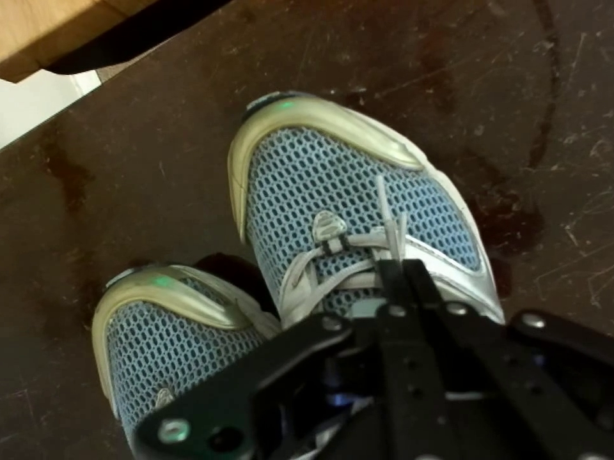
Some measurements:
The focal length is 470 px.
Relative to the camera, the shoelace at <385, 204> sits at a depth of 18.7 cm.
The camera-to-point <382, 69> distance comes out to 25.3 cm.
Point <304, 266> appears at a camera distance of 19.1 cm.
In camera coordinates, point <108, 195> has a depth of 29.8 cm.
